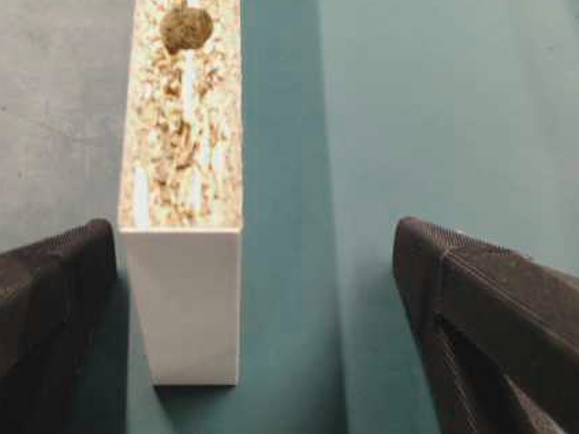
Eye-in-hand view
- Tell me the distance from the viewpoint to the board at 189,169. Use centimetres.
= 11.7
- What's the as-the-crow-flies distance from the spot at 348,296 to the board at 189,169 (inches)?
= 2.5
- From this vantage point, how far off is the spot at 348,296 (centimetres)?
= 17.2
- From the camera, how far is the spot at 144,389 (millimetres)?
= 159
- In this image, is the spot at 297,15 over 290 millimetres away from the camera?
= no
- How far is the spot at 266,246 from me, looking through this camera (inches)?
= 6.9
